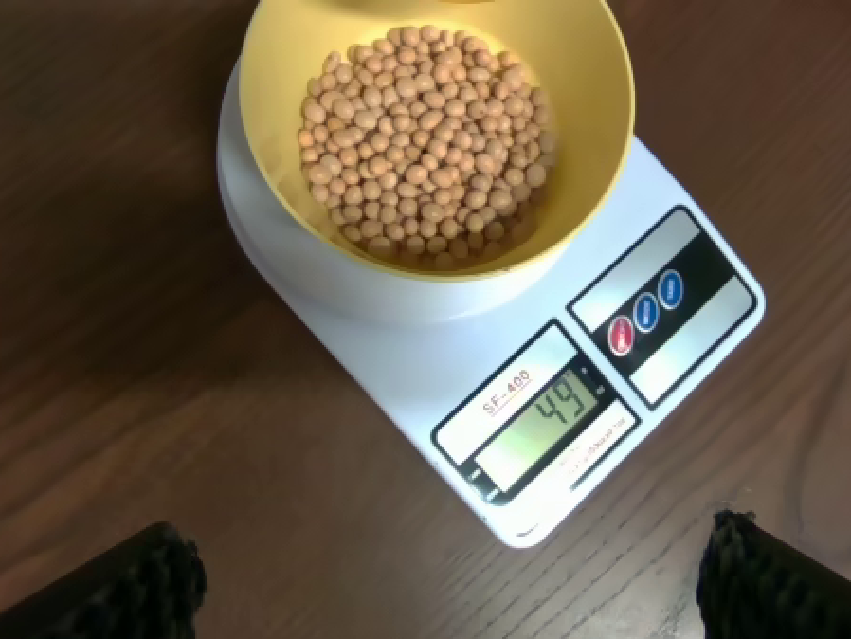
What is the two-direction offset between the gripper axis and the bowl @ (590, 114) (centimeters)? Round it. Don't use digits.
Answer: right by five centimetres and up by five centimetres
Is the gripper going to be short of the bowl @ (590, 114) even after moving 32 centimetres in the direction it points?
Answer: no
